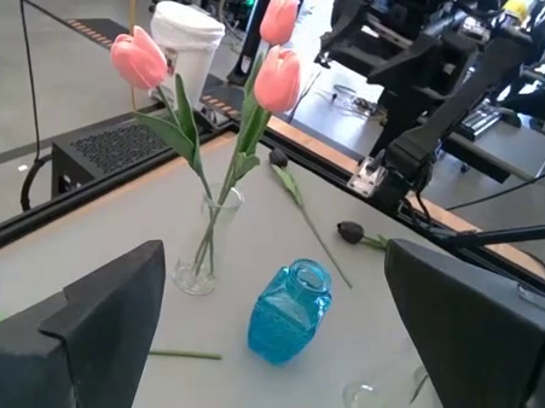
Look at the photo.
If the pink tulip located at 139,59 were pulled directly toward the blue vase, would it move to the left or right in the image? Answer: Right.
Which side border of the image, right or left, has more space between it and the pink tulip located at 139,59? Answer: Right.
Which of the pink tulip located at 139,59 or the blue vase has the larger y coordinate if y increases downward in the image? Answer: The blue vase.
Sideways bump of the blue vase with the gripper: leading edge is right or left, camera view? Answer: Right.
